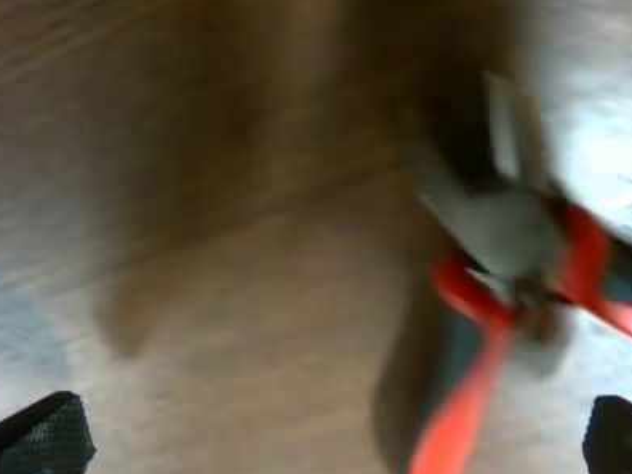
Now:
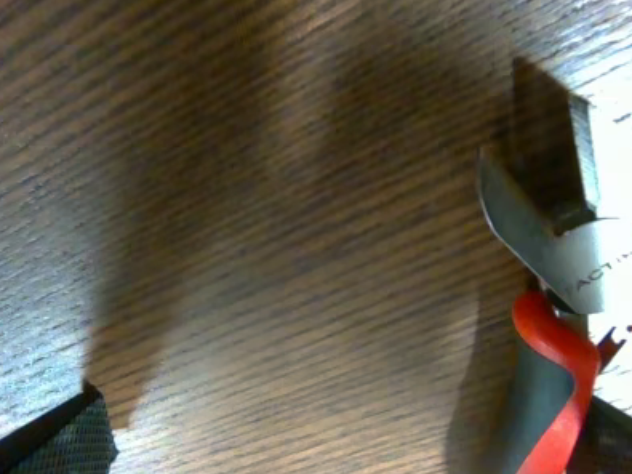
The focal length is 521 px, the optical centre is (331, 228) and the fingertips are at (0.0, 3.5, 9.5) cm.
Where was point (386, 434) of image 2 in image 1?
[320, 389]
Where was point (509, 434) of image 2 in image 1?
[428, 390]
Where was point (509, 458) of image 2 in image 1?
[425, 408]
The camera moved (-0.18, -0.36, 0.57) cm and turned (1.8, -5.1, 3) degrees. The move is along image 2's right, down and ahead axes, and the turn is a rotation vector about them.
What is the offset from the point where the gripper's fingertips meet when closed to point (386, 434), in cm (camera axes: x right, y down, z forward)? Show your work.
In image 1: (320, 389)
Lens distortion: small
Without the rotation = (320, 389) rotated by (-1.8, 5.1, -3) degrees = (376, 407)
Parallax in y = 407 − 434 = -27 px
Pixels from centre = 407 − 228 = 179 px
Depth = (focal length × move down − pixels from centre × move ahead) ÷ parallax = (521 × (-0.36) − 179 × 0.57) ÷ (-27) = (-187.56 − 102.03) ÷ (-27) = -289.59 ÷ (-27) = 10.7 cm
Right of the camera = (x − centre x) × depth ÷ focal length = (386 − 331) × 10.7 ÷ 521 = 1.1 cm
Down from the camera = (y − centre y) × depth ÷ focal length = (434 − 228) × 10.7 ÷ 521 = 4.2 cm
From the fingertips = (right, down, depth) − fingertips = (1.1, 4.2, 10.7) − (0.0, 3.5, 9.5) = (1.1, 0.7, 1.2) cm
Between the fingers? maybe
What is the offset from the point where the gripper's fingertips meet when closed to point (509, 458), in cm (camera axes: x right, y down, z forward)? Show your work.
In image 1: (425, 408)
Lens distortion: small
Without the rotation = (425, 408) rotated by (-1.8, 5.1, -3) degrees = (485, 424)
Parallax in y = 424 − 458 = -34 px
Pixels from centre = 424 − 228 = 196 px
Depth = (focal length × move down − pixels from centre × move ahead) ÷ parallax = (521 × (-0.36) − 196 × 0.57) ÷ (-34) = (-187.56 − 111.72) ÷ (-34) = -299.28 ÷ (-34) = 8.8 cm
Right of the camera = (x − centre x) × depth ÷ focal length = (509 − 331) × 8.8 ÷ 521 = 3.0 cm
Down from the camera = (y − centre y) × depth ÷ focal length = (458 − 228) × 8.8 ÷ 521 = 3.9 cm
From the fingertips = (right, down, depth) − fingertips = (3.0, 3.9, 8.8) − (0.0, 3.5, 9.5) = (3.0, 0.4, -0.7) cm
Between the fingers? maybe
